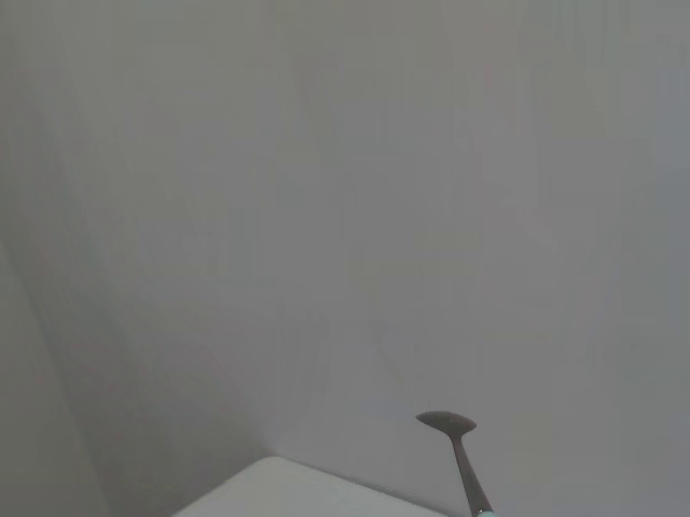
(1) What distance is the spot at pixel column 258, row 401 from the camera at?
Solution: 36.7 inches.
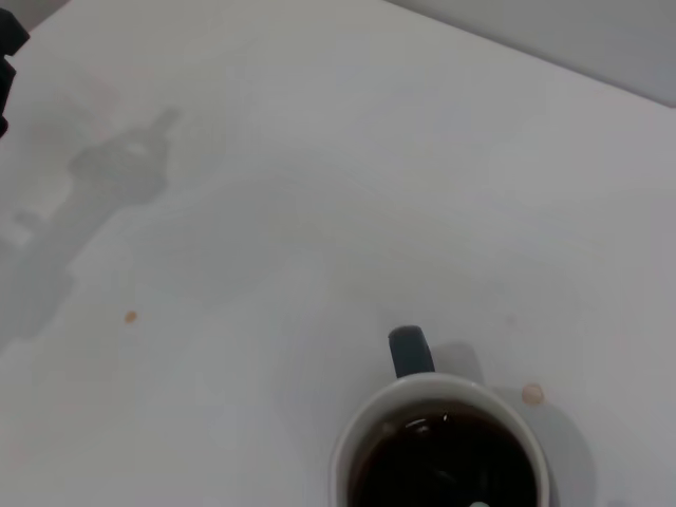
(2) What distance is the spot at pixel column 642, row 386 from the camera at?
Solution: 12.2 inches.
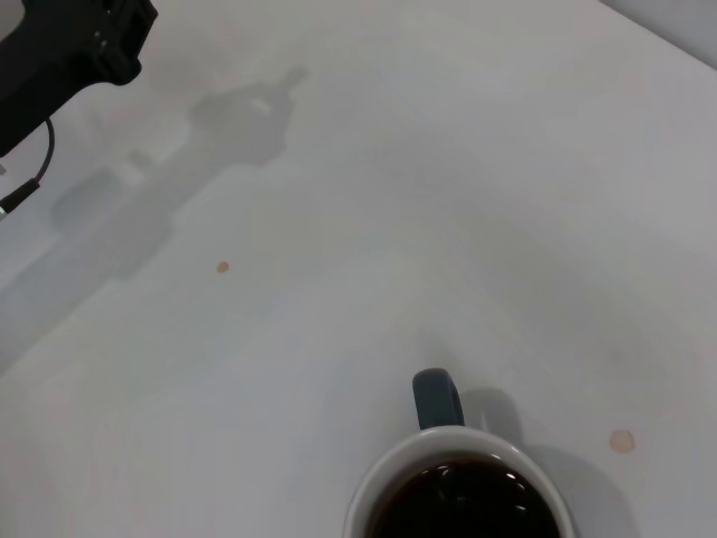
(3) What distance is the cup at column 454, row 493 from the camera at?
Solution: 10.9 inches.
